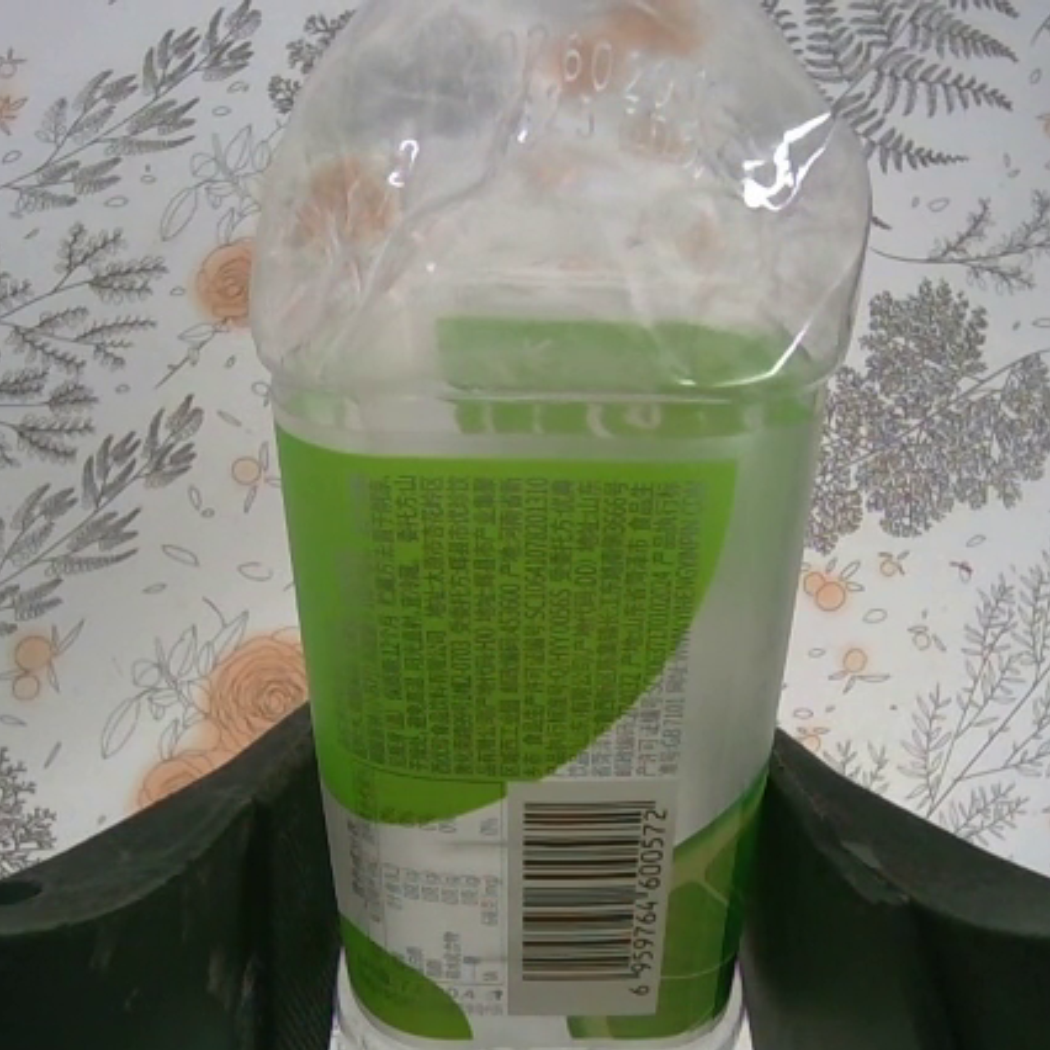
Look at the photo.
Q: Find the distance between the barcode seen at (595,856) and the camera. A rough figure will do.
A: roughly 0.10 meters
